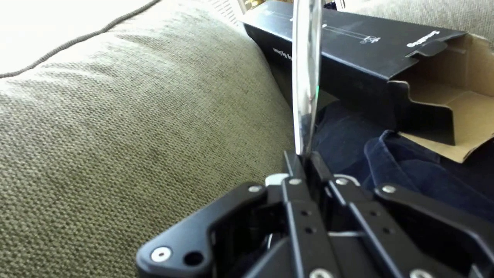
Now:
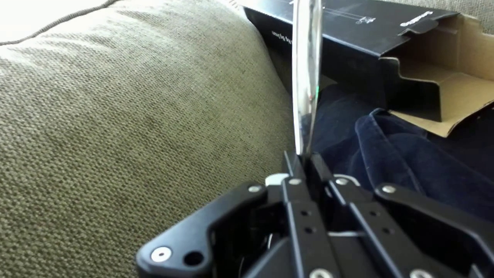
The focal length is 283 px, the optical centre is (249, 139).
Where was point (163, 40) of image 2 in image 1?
[165, 64]
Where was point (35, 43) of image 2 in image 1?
[35, 74]
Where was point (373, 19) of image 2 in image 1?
[377, 39]
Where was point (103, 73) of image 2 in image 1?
[105, 105]
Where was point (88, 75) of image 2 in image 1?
[89, 107]
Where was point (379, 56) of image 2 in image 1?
[387, 79]
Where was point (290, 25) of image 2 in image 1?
[290, 42]
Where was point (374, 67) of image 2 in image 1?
[382, 90]
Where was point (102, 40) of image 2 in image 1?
[103, 69]
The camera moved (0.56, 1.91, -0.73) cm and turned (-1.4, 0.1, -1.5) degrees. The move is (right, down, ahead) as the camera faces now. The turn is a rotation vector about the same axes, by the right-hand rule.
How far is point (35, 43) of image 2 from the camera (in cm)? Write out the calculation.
Match in image 1: (35, 74)
Lens distortion: small
Corrected for the turn = (35, 74) rotated by (1.4, -0.1, 1.5) degrees = (35, 61)
Shift in y = 61 - 43 = 18 px
Pixels from centre = 61 - 139 = -78 px
Depth = (focal length * move down - pixels from centre * move ahead) / shift = (283 * 1.91 - (-78) * (-0.73)) / 18 = (540.53 - 56.94) / 18 = 483.59 / 18 = 26.9 cm
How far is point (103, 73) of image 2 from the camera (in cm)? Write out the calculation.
Match in image 1: (105, 105)
Lens distortion: small
Corrected for the turn = (105, 105) rotated by (1.4, -0.1, 1.5) degrees = (105, 94)
Shift in y = 94 - 73 = 21 px
Pixels from centre = 94 - 139 = -45 px
Depth = (focal length * move down - pixels from centre * move ahead) / shift = (283 * 1.91 - (-45) * (-0.73)) / 21 = (540.53 - 32.85) / 21 = 507.68 / 21 = 24.2 cm
